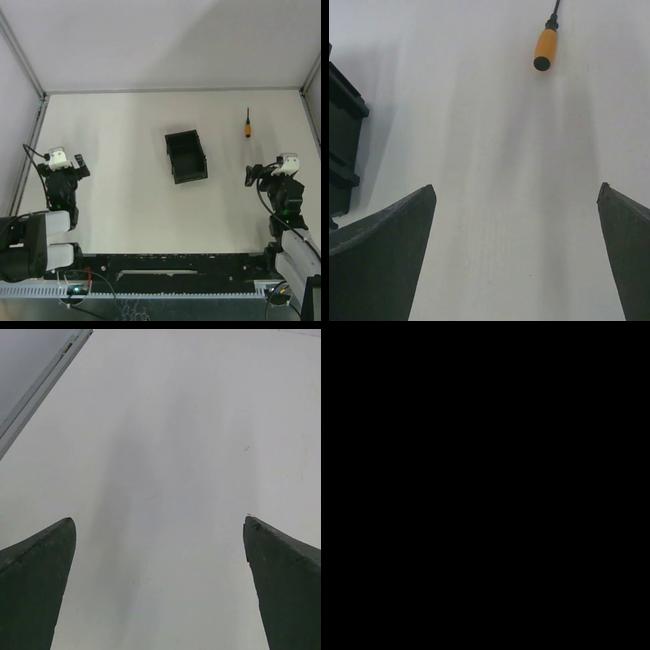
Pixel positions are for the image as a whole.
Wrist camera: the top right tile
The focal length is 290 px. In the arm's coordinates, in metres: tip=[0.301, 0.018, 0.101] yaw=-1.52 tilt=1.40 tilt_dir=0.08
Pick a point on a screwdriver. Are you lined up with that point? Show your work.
Screwdriver: pixel (545, 48)
Going straight down, the gripper lands at: (536, 237)
Offset right in the image: about 0.019 m
Offset up in the image: about 0.193 m
Image right, in the arm's axes = (cos(yaw), sin(yaw)) = (cos(-1.52), sin(-1.52)) = (0.051, -0.999)
Image up, in the arm's axes = (-sin(yaw), cos(yaw)) = (0.999, 0.051)
Move = offset right * image right + offset up * image up = 0.019 * (0.051, -0.999) + 0.193 * (0.999, 0.051) = (0.194, -0.009) m
Target = tip + move = (0.301, 0.018) + (0.194, -0.009) = (0.495, 0.009) m
Length of the move = sqrt(0.194^2 + (-0.009)^2) = 0.194 m
Lined up (within 0.02 m)? 0.194 >= 0.02, so no
